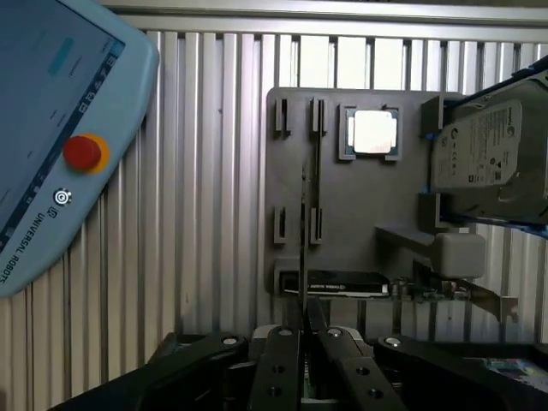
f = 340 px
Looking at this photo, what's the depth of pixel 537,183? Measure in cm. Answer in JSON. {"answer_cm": 21.8}
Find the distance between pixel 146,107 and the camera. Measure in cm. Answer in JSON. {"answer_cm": 32.5}
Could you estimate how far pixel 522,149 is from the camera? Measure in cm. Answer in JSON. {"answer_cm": 22.9}
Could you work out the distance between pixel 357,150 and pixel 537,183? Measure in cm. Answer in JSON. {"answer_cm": 15.5}
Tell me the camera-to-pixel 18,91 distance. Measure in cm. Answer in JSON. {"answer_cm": 31.7}
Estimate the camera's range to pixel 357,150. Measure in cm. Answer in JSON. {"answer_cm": 33.9}
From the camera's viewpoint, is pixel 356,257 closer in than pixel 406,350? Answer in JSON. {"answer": false}
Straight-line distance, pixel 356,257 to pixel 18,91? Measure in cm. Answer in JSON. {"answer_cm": 37.1}
